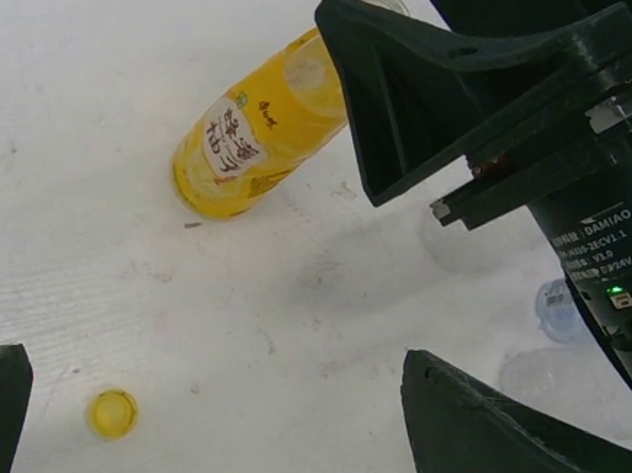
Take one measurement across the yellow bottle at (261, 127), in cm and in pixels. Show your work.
True span ≈ 5.1 cm
Opposite edges: (230, 90), (294, 167)
Span in pixels = √((294 − 230)² + (167 − 90)²) = 100 px
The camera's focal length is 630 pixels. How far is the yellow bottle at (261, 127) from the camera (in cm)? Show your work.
Distance from the camera = focal length × true span / span in pixels = 630 × 5.1 / 100 = 32.1 cm
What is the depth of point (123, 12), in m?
0.443
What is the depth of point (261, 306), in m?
0.440
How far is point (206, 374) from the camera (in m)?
0.418
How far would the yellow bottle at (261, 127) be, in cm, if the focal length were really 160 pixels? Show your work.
Distance from the camera = focal length × true span / span in pixels = 160 × 5.1 / 100 = 8.2 cm
